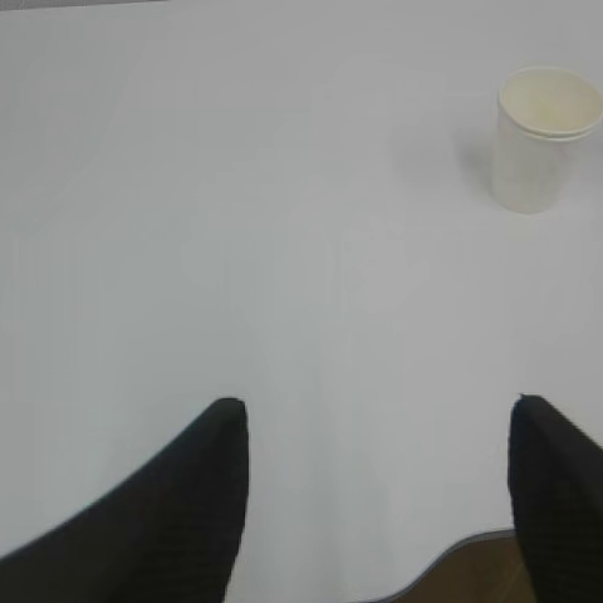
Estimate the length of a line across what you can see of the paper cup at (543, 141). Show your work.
Physical size: about 6.1 cm
Endpoints: (498, 115), (574, 160)
Size in the image = sqrt((574 - 498)^2 + (160 - 115)^2) = 88 px
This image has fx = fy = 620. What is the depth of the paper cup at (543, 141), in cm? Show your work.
Distance from the camera = focal length * physical size / size in the image = 620 * 6.1 / 88 = 43.0 cm
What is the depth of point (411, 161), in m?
0.51
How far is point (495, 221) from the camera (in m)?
0.47
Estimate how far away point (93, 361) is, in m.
0.39
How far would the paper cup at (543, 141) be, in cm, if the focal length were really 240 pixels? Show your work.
Distance from the camera = focal length * physical size / size in the image = 240 * 6.1 / 88 = 16.6 cm
